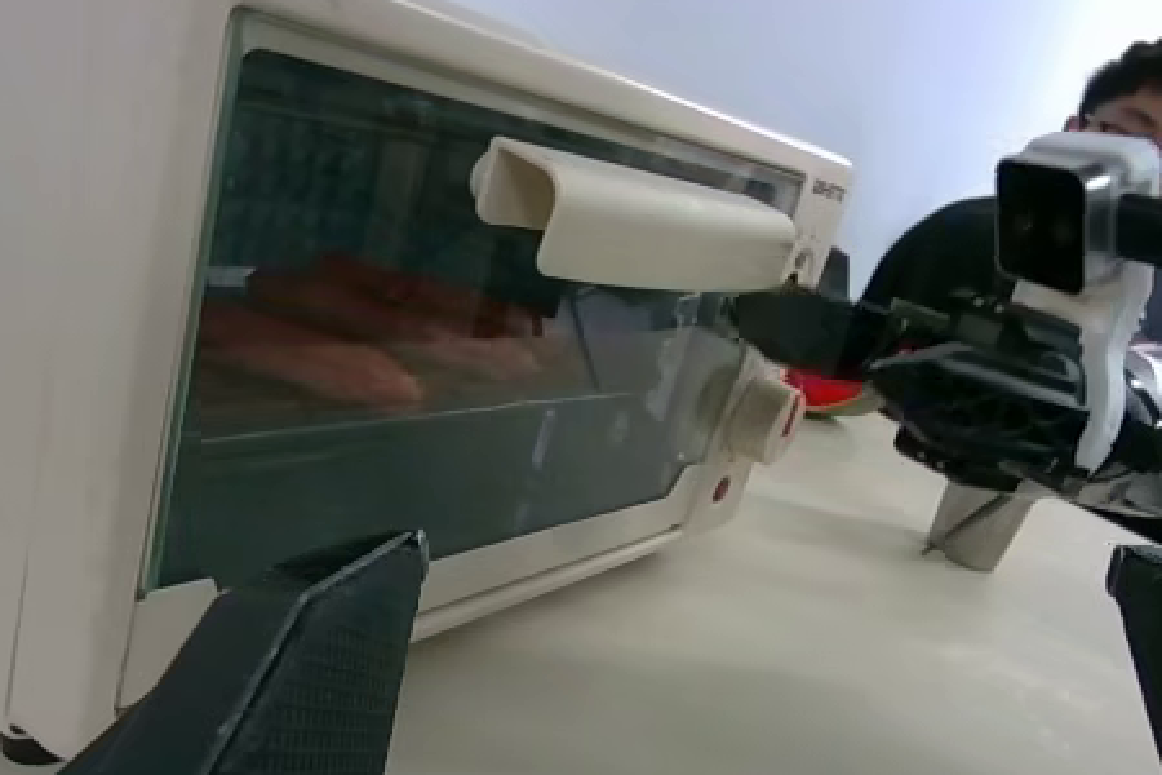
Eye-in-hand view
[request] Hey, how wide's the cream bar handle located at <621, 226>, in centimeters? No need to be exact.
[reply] 3
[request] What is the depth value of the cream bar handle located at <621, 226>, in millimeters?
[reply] 264
